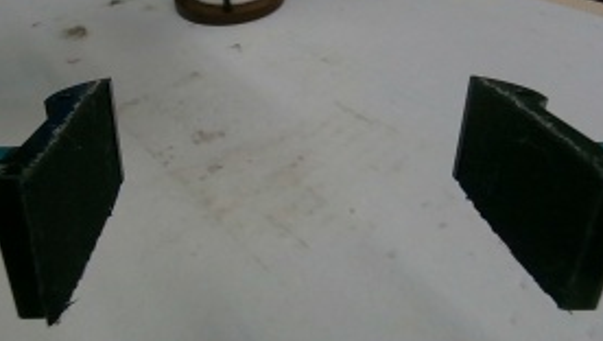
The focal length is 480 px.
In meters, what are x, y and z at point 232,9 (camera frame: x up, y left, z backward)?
(0.143, 0.061, -0.409)

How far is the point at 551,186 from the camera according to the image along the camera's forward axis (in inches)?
3.37

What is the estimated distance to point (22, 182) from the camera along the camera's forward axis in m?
0.066

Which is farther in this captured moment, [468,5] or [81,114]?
[468,5]

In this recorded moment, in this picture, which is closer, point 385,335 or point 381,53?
point 385,335

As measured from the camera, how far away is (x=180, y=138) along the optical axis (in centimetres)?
29.8

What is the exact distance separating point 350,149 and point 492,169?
18.7 centimetres

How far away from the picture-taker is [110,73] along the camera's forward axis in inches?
14.01

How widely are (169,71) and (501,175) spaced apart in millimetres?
304

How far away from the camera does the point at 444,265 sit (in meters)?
0.231

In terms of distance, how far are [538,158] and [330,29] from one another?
0.333m

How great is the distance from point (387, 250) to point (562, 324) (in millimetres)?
74

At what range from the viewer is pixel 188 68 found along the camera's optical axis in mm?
359

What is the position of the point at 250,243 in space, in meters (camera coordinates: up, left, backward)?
(-0.036, 0.026, -0.239)

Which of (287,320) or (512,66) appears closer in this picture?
(287,320)

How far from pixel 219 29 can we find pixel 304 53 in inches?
3.41

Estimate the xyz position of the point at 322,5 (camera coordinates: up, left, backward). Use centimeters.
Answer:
(15.4, -1.9, -43.6)

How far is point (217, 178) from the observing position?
272mm

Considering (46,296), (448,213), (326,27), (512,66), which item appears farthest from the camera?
(326,27)

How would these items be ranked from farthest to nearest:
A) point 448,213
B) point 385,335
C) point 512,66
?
1. point 512,66
2. point 448,213
3. point 385,335

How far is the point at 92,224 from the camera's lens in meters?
0.091

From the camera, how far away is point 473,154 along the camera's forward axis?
110mm

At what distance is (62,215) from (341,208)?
0.188 m
